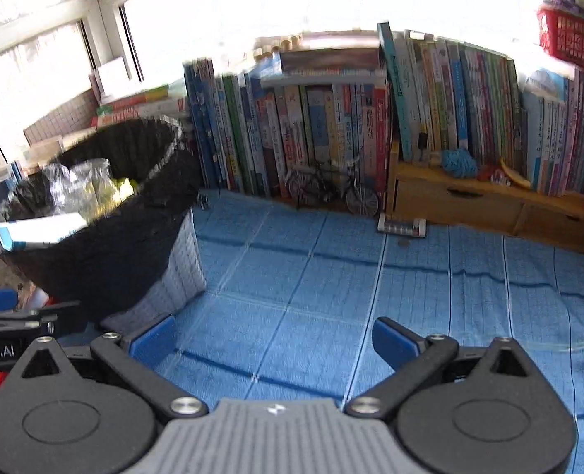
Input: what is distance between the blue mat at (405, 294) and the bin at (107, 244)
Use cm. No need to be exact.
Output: Between the blue mat at (405, 294) and the bin at (107, 244), the distance is 38 centimetres.
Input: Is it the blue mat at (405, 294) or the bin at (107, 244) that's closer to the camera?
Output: Comparing the blue mat at (405, 294) and the bin at (107, 244), the smaller distance from the camera belongs to the bin.
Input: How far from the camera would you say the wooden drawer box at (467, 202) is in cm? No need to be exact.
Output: The wooden drawer box at (467, 202) has a depth from the camera of 47 centimetres.
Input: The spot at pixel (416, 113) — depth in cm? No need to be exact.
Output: The distance between the camera and the spot at pixel (416, 113) comes out to 47 centimetres.
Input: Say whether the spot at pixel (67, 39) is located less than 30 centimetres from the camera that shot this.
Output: nope
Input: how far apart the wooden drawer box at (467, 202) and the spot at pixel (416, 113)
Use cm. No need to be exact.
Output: Taking depth into account, the wooden drawer box at (467, 202) and the spot at pixel (416, 113) are 17 centimetres apart.
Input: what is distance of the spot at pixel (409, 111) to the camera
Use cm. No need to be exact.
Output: The camera sees the spot at pixel (409, 111) at a depth of 46 centimetres.
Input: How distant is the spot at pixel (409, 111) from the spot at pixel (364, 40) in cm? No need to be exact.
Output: From the spot at pixel (364, 40) to the spot at pixel (409, 111) it is 16 centimetres.
